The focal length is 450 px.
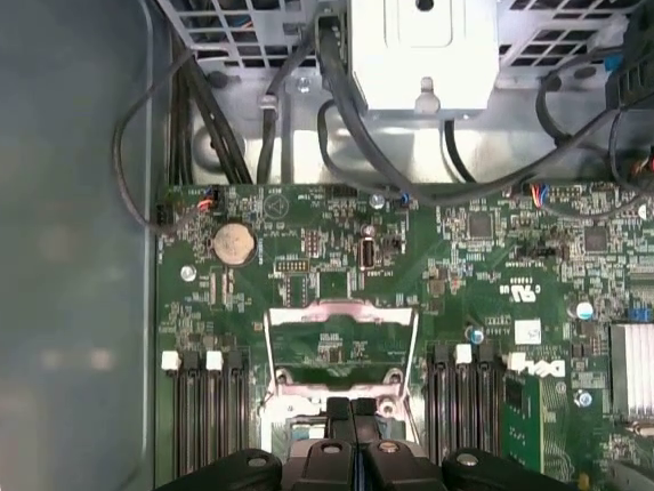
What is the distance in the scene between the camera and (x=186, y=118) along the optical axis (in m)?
0.243

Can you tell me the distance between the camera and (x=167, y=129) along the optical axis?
0.796ft

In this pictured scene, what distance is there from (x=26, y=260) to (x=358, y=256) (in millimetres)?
140

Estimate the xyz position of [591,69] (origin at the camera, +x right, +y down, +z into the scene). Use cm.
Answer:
(14.0, -9.3, 23.7)

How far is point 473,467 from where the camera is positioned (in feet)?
0.343

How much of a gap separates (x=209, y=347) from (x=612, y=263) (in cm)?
20.5

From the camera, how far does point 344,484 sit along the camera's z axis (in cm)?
9.5

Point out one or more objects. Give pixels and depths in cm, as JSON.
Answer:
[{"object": "cpu cover", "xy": [341, 312], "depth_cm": 21.6}]

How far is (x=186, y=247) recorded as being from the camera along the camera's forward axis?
0.740 ft

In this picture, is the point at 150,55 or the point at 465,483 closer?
the point at 465,483

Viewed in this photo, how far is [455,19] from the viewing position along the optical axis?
0.483 feet

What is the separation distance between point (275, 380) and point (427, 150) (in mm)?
141

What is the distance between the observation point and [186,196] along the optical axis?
0.227 metres

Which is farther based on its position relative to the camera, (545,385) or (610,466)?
(545,385)

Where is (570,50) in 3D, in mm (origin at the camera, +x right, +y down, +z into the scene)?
(119, -95, 218)

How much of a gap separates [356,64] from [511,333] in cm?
15.2

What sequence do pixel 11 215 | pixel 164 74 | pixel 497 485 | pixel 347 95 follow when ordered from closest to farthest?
pixel 497 485 → pixel 11 215 → pixel 347 95 → pixel 164 74

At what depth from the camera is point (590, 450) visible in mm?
220
